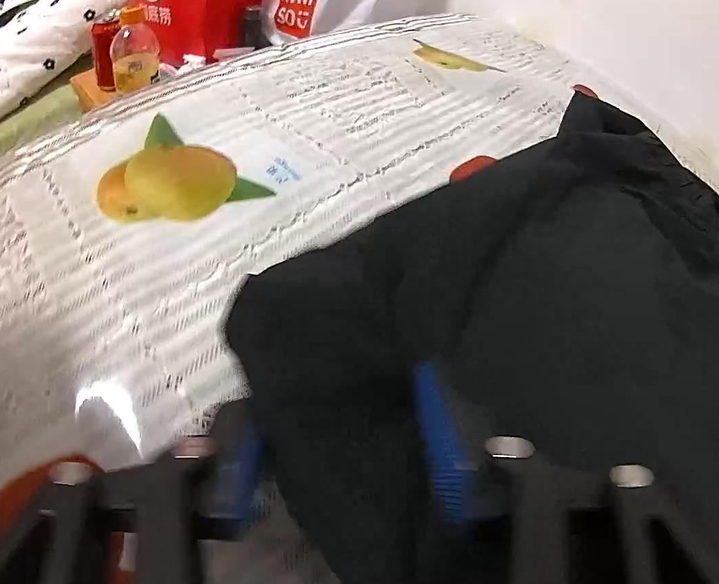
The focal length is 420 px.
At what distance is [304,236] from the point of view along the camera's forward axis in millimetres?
179

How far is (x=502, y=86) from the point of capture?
0.300 meters

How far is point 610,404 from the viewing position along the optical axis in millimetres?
134

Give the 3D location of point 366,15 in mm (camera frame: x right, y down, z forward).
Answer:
(11, -348, 451)

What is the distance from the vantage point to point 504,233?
0.176 metres

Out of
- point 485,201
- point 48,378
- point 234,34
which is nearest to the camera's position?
point 48,378

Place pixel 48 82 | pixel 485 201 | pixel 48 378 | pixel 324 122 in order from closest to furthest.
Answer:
pixel 48 378 → pixel 485 201 → pixel 324 122 → pixel 48 82

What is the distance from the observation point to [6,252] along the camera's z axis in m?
0.142

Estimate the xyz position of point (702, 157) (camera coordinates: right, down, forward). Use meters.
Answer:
(0.398, -0.144, 0.347)

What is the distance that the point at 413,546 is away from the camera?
101mm

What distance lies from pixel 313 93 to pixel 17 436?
0.800ft

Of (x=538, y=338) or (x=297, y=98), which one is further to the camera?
(x=297, y=98)

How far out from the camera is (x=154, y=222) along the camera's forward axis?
168 mm

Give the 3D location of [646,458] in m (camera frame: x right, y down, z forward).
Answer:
(0.104, 0.063, 0.119)

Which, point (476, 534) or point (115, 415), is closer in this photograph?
point (476, 534)

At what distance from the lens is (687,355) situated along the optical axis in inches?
5.67

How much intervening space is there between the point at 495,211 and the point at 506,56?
268mm

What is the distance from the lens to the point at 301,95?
0.242m

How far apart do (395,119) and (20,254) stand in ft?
0.724

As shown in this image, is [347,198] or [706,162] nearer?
[347,198]

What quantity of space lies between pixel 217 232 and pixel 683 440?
0.212m

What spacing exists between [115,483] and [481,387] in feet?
0.376

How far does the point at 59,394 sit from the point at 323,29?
1.706ft
